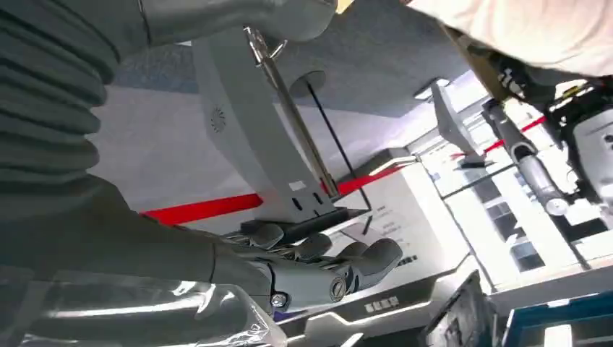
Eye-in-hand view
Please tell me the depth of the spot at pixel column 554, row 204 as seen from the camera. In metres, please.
1.472

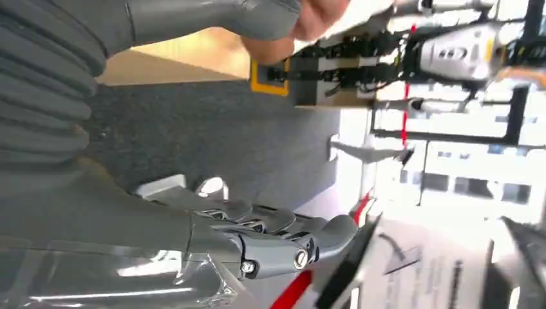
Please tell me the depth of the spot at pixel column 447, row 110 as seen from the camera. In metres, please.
1.729

